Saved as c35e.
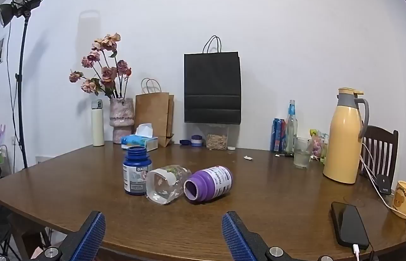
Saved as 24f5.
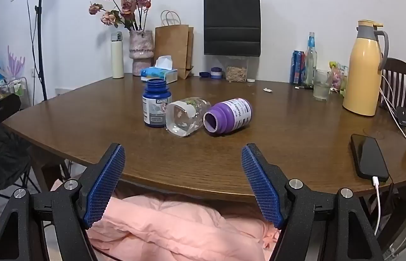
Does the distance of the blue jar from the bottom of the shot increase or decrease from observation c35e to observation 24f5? Increase
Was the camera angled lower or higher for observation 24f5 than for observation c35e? Lower
